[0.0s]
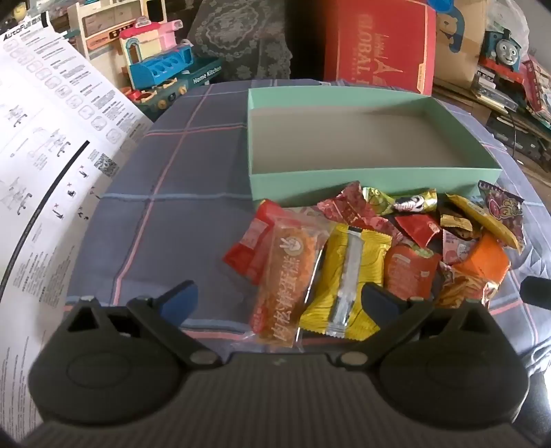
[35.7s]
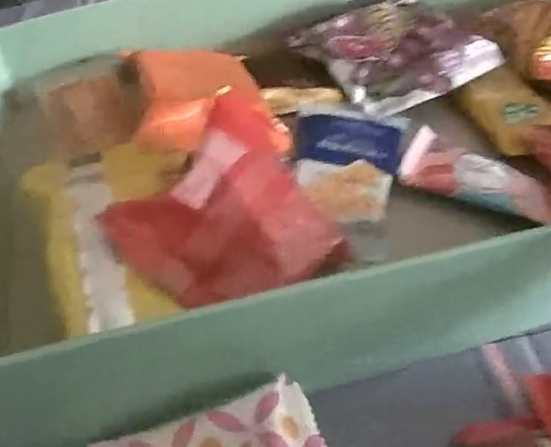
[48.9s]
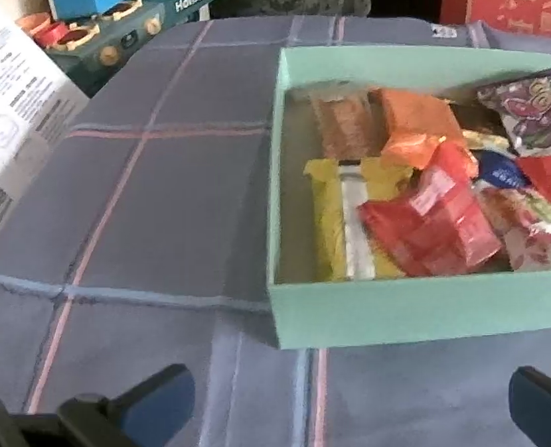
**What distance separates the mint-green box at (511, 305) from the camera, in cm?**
I'd say 23.3 cm.

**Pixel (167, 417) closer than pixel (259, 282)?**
yes

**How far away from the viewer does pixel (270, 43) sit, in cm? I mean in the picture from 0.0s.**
Somewhere near 84.9 cm.

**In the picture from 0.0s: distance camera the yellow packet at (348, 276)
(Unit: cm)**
20.2 cm, roughly.

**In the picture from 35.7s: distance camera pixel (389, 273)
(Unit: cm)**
I'd say 16.9 cm.

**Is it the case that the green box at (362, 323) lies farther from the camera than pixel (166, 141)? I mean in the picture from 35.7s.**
no

